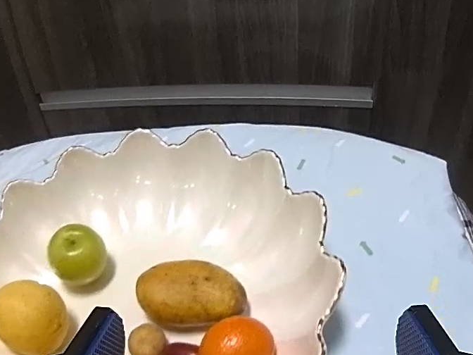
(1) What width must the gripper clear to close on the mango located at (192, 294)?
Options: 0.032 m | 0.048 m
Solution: 0.048 m
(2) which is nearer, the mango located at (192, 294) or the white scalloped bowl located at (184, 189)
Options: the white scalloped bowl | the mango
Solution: the mango
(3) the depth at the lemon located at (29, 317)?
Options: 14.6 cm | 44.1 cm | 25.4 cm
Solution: 25.4 cm
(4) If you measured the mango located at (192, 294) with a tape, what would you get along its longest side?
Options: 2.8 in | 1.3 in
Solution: 2.8 in
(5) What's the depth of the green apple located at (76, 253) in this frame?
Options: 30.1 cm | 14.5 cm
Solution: 30.1 cm
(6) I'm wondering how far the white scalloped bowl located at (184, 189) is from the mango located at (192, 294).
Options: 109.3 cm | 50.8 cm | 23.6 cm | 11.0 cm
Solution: 11.0 cm
